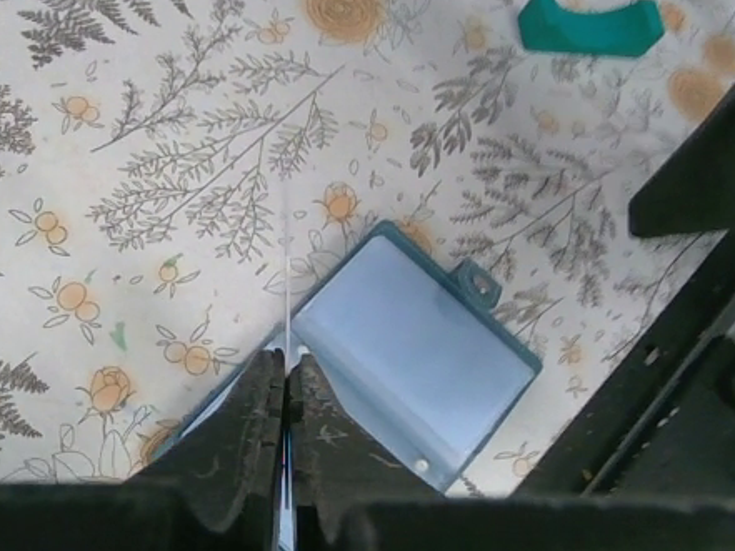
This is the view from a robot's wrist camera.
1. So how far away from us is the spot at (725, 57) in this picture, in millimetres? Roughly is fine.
465mm
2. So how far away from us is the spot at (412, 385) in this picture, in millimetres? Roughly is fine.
317mm
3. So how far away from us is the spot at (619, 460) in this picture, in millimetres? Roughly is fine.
356mm
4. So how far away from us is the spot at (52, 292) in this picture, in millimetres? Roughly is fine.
297mm
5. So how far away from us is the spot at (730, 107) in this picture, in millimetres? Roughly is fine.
232mm
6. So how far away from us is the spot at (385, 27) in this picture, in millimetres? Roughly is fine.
396mm
